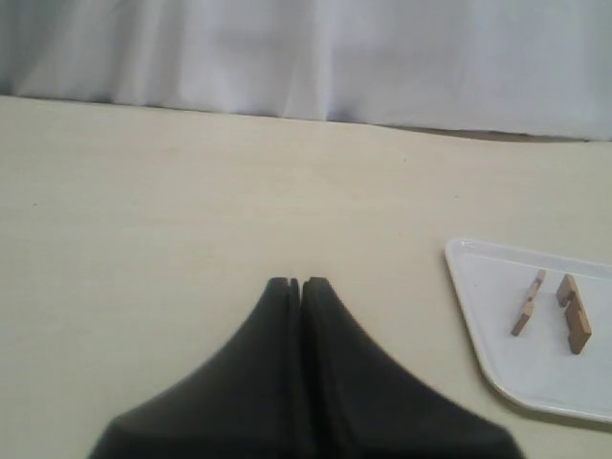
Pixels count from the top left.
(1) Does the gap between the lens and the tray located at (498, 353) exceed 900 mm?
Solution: No
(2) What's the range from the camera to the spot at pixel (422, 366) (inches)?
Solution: 14
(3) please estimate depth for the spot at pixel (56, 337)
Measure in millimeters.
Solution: 318
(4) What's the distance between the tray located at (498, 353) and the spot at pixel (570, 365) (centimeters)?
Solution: 6
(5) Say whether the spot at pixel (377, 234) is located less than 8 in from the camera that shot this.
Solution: No
